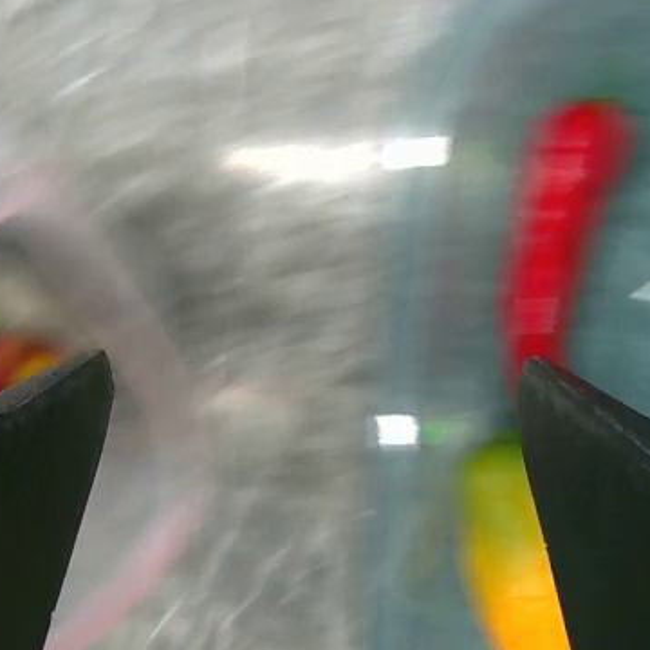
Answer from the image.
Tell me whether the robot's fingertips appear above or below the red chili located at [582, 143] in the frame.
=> below
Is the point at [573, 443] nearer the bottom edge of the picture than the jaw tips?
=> yes
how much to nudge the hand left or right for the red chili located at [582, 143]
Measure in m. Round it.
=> 0.10 to the right
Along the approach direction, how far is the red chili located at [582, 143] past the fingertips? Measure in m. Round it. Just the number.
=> 0.14
